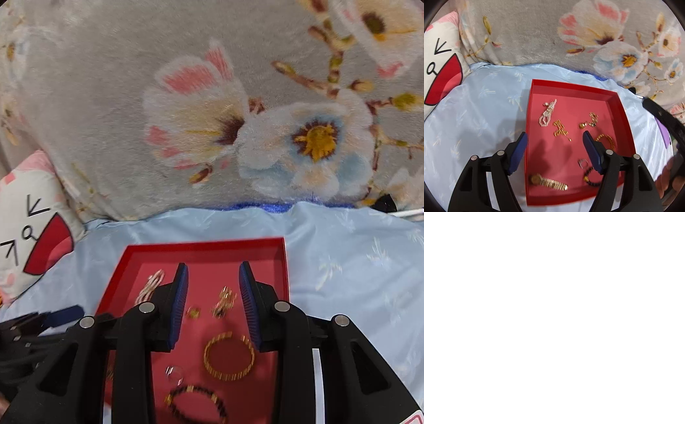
Query: Tell me whether the gold watch at pixel (x=548, y=181) is closer to the camera than the grey floral blanket at pixel (x=538, y=32).
(A) Yes
(B) No
Result: A
Query: quick q: the red tray at pixel (x=622, y=112) farther from cam than the surface at (x=479, y=149)?
(A) No
(B) Yes
Result: B
Query: Say how far the red tray at pixel (x=622, y=112) is from the surface at (x=520, y=56).
(A) 21 inches
(B) 14 inches
Result: B
Query: Is the surface at (x=490, y=138) nearer the camera than the surface at (x=516, y=89) is?
(A) No
(B) Yes
Result: B
Query: How far apart are the grey floral blanket at pixel (x=538, y=32) and the gold watch at pixel (x=548, y=181) in real space, point to point?
(A) 14 inches
(B) 7 inches
Result: A
Query: Could you work out the distance between the surface at (x=516, y=89) and the surface at (x=534, y=67)? A rough figure will do.
Result: 4 inches
